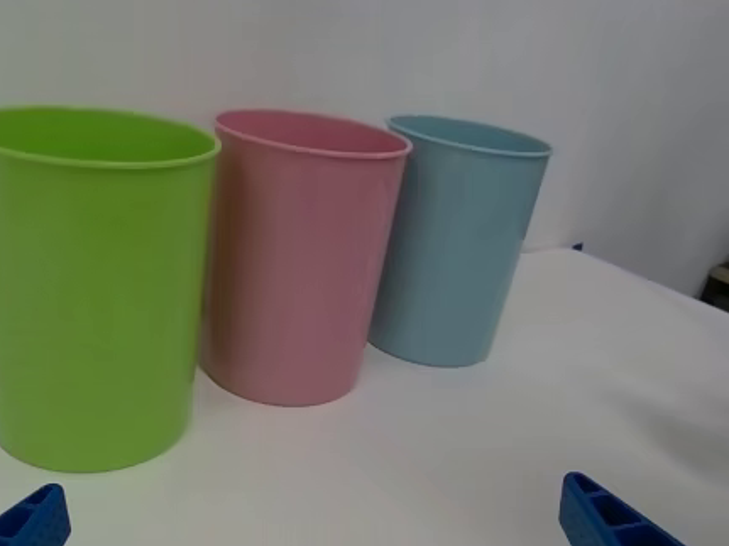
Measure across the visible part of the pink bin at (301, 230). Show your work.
Physical span ≈ 26.1 cm
Edge pixels: (287, 405), (315, 116)
Span in the image = √((315 - 287)² + (405 - 116)²) = 290 px
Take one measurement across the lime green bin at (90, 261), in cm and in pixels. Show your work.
Physical span ≈ 25.8 cm
Edge pixels: (88, 110), (88, 470)
Span in the image = 470 - 110 = 360 px
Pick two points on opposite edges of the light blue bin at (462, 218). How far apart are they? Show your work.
Physical span ≈ 26.2 cm
Edge pixels: (431, 363), (472, 121)
Span in the image = √((472 - 431)² + (363 - 121)²) = 245 px
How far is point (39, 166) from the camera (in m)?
0.35
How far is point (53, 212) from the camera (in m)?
0.37
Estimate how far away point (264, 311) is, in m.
0.52
